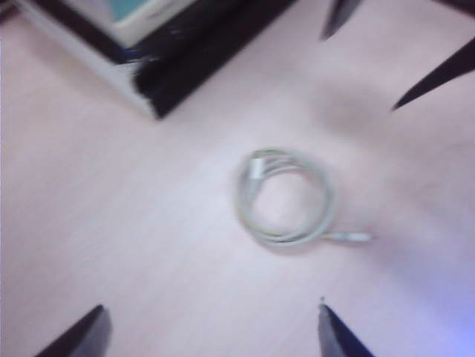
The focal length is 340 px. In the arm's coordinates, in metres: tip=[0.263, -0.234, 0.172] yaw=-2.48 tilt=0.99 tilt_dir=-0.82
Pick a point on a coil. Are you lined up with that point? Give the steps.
Coil: pixel (286, 196)
Going straight down, the gripper lands at: (254, 338)
Error right in the picture ≈ 0.024 m
Error up in the picture ≈ 0.101 m
Picture right, in the arm's axes = (cos(yaw), sin(yaw)) = (cos(-2.48), sin(-2.48)) = (-0.789, -0.614)
Picture up, in the arm's axes = (-sin(yaw), cos(yaw)) = (0.614, -0.789)
Move = error right * picture right + error up * picture up = 0.024 * (-0.789, -0.614) + 0.101 * (0.614, -0.789) = (0.043, -0.094) m
Target = tip + move = (0.263, -0.234) + (0.043, -0.094) = (0.306, -0.328) m
Length of the move = sqrt(0.043^2 + (-0.094)^2) = 0.103 m
Lined up (within 0.02 m)? 0.103 >= 0.02, so no
